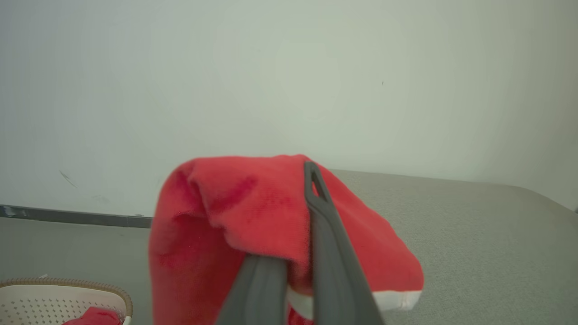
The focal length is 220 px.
### Under 300 millimeters from the camera, point [151, 22]? (Y/N)
N

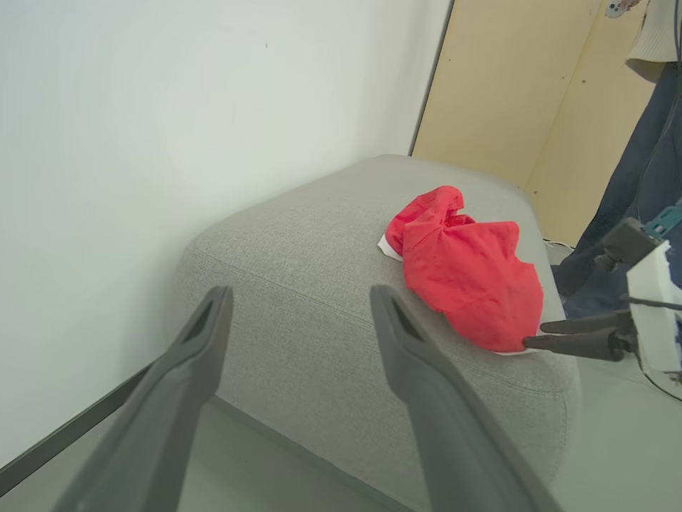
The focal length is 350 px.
### Under 600 millimeters from the camera, point [607, 334]? (Y/N)
Y

